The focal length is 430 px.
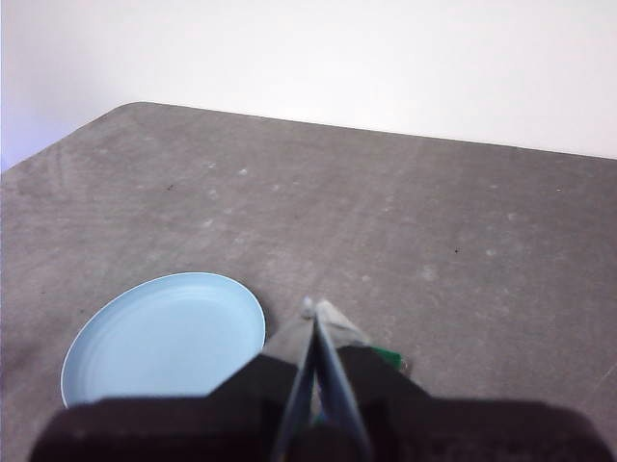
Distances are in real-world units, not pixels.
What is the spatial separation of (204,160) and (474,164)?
46.5cm

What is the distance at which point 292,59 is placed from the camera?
31.96 inches

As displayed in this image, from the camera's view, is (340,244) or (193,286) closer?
(193,286)

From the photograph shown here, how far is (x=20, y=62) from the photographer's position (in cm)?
108.9

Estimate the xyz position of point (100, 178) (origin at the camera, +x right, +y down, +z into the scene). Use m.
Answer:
(-0.377, -0.090, 0.765)

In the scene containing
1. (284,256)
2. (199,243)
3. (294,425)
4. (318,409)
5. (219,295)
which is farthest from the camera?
(199,243)

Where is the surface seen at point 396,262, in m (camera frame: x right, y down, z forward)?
(0.101, 0.041, 0.543)

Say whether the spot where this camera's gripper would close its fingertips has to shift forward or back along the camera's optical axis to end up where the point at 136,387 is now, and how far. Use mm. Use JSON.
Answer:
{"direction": "forward", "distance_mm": 294}

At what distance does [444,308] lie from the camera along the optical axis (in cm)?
48.0

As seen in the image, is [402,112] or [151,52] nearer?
[402,112]

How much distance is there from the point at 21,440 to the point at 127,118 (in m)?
0.728

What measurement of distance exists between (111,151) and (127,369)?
53.6cm

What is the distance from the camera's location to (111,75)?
100.5cm

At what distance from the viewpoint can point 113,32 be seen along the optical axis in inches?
36.50

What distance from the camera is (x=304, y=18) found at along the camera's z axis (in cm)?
75.7

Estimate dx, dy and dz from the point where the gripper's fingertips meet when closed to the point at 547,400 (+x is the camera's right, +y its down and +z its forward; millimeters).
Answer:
(206, 127, 256)

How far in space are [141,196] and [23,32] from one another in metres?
0.659

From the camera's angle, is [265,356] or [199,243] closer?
[265,356]

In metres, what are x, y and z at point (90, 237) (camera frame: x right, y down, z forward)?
(-0.329, 0.011, 0.635)

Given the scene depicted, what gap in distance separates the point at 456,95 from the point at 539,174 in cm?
18.7

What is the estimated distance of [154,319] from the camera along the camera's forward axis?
1.611 ft

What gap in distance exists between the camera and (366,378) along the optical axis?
3.39 inches

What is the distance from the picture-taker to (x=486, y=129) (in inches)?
29.20

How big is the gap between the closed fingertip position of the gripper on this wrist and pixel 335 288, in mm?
388

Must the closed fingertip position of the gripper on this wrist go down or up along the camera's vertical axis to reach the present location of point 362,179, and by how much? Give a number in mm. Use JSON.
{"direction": "up", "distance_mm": 107}

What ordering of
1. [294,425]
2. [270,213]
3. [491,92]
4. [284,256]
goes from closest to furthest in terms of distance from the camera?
[294,425] → [284,256] → [270,213] → [491,92]

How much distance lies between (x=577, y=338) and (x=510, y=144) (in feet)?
1.318
